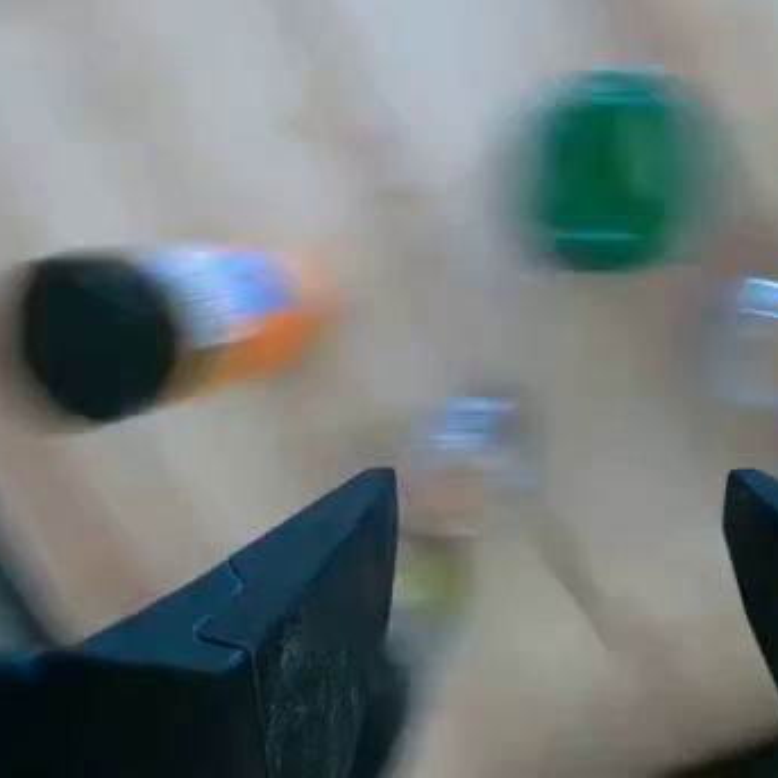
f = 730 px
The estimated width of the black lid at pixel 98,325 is 4cm.
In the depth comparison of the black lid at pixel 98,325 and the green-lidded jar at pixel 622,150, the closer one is the green-lidded jar.
